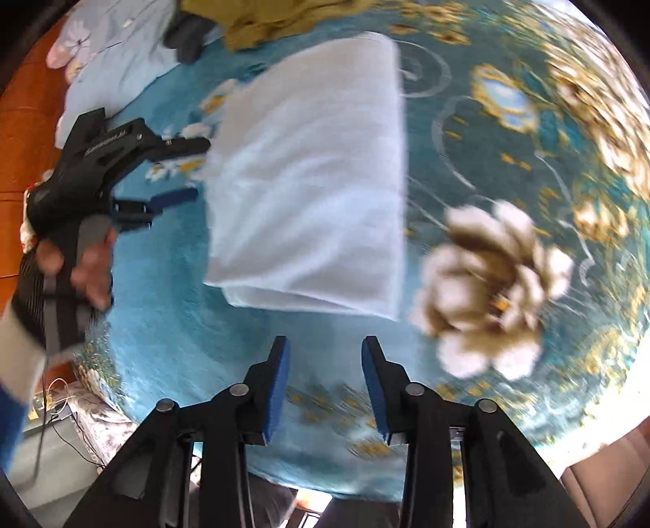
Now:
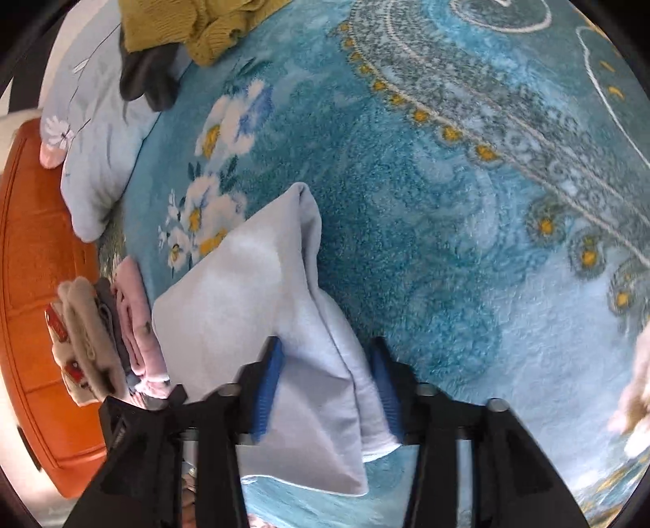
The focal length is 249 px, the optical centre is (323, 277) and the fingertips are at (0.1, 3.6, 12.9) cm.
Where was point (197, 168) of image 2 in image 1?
[197, 117]
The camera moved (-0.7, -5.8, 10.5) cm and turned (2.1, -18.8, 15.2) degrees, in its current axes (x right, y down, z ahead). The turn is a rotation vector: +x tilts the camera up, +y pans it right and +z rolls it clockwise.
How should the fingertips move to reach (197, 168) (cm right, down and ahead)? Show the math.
Same point in image 1: (197, 117)
Lens distortion: too large to triangulate
Depth ≈ 19.2 cm
Right of the camera ≈ -11.7 cm
Down from the camera ≈ -10.1 cm
From the fingertips = (right, down, depth) - fingertips = (-11.7, -10.1, 19.2) - (0.1, 3.6, 12.9) = (-11.8, -13.7, 6.3) cm
Would closing now pinch that exact spot? no
